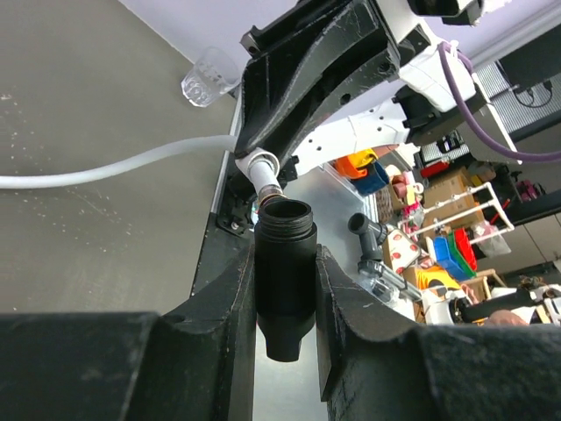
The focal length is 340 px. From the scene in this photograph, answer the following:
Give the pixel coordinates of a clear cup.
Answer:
[209,77]

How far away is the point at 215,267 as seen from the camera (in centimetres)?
55.6

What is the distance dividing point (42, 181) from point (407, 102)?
0.522 meters

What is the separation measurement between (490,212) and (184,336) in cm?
445.2

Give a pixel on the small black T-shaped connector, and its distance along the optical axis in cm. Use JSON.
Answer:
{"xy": [366, 237], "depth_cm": 90.7}

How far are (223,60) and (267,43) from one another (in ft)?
1.457

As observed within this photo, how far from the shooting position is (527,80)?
2.785 ft

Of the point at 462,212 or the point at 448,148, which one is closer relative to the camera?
the point at 462,212

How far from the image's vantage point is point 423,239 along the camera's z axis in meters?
3.128

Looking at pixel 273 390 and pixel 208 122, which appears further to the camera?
pixel 208 122

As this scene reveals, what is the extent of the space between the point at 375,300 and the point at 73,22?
25.56 inches

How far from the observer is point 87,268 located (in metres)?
0.412

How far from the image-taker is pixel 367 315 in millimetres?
78

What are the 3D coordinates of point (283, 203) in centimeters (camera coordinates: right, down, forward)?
(-0.1, -0.3, 13.4)

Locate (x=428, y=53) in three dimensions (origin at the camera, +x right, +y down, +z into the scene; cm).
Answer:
(16.1, -17.7, 38.1)

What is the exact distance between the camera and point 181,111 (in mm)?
635

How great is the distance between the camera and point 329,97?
0.770 feet

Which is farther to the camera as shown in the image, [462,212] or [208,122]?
[462,212]

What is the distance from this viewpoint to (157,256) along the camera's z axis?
1.600 ft
